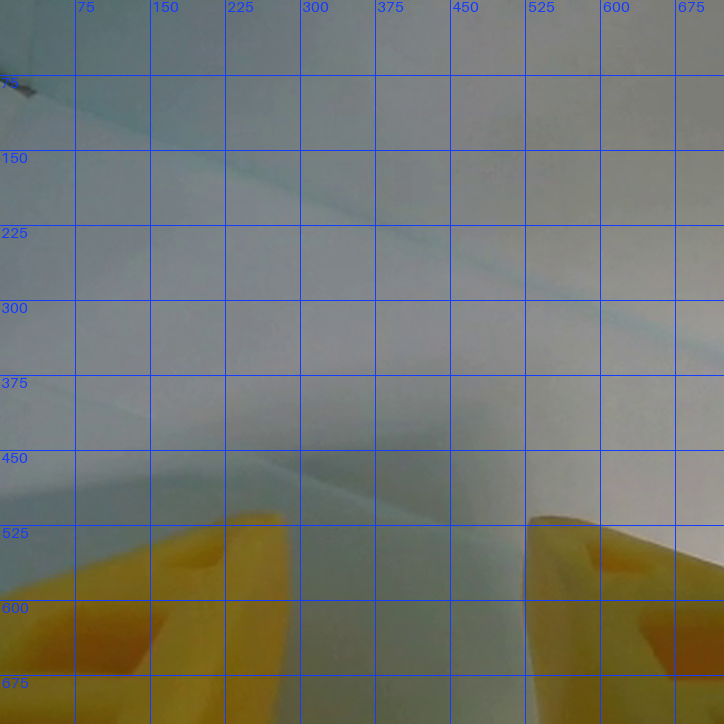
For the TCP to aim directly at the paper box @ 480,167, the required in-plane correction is one centimetre to the right and three centimetres up.
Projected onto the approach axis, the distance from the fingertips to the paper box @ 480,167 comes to five centimetres.
